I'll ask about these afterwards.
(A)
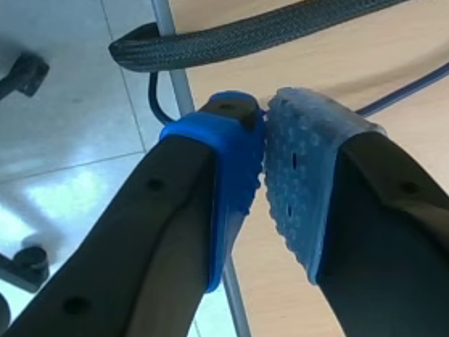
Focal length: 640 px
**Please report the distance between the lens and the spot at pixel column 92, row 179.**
45.4 in

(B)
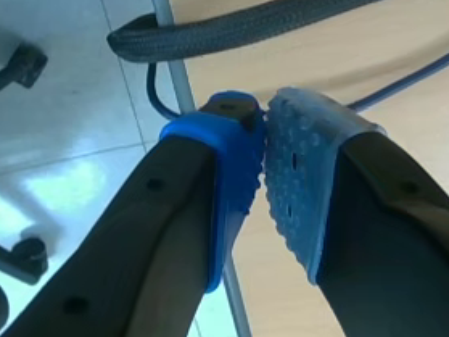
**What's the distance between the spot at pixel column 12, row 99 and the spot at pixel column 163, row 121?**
10.5 in

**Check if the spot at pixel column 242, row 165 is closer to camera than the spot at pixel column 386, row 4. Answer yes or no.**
yes

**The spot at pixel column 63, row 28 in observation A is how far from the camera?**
40.4 in

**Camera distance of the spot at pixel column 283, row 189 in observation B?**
4.9 in

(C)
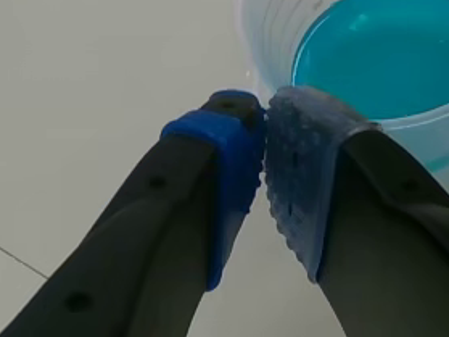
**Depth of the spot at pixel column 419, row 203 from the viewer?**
3.4 in

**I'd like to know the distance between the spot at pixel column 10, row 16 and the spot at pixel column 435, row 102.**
9.3 in

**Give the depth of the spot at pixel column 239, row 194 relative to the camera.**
4.5 in

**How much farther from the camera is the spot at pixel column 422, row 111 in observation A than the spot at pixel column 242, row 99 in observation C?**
8.5 in

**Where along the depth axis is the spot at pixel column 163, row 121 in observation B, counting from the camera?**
43.7 in

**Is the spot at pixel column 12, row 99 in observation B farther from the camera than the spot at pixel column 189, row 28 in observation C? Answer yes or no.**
yes

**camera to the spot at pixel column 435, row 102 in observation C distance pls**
9.9 in

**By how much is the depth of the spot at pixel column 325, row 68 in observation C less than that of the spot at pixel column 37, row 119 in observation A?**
33.0 in

